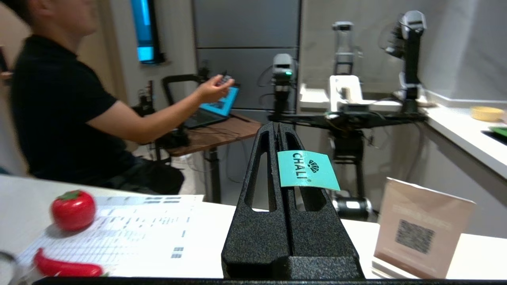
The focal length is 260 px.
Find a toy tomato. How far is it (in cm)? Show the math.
Position in the image: (73, 207)
Edge pixels: (69, 192), (78, 230)
Size in pixels = sqrt((78 - 69)**2 + (230 - 192)**2) = 39 px
Physical size ~ 7.7 cm
Depth = focal length * physical size / size in pixels = 260 * 7.7 / 39 = 51.3 cm
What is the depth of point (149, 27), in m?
3.201
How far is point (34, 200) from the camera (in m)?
0.601
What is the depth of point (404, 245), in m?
0.396
